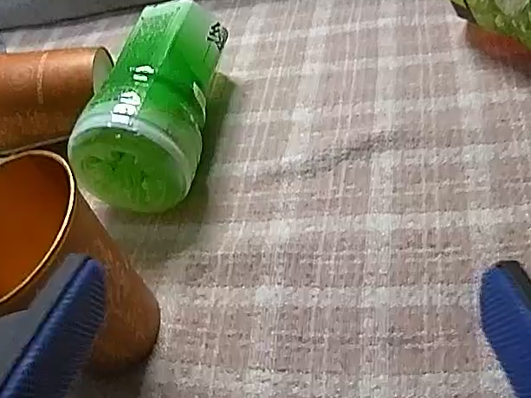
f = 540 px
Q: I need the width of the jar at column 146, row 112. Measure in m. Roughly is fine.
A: 0.06
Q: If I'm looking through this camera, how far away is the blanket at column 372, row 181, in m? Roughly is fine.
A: 0.26
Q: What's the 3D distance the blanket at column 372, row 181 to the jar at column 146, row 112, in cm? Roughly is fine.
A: 11
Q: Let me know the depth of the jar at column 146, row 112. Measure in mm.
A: 244
